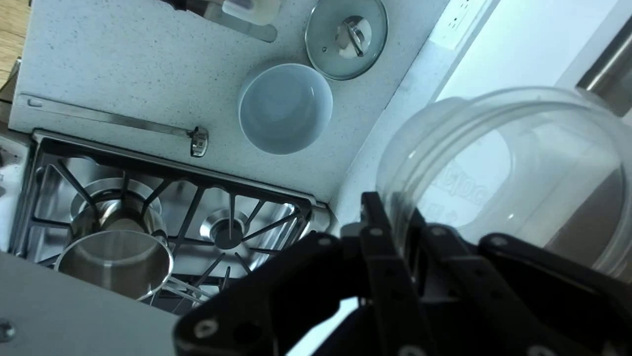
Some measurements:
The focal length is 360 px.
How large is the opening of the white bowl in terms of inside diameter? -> 16.7 cm
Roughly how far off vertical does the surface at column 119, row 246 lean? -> 85 degrees
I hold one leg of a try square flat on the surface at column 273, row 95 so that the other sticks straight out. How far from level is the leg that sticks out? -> 84 degrees
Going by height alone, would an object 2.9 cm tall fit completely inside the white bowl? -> yep
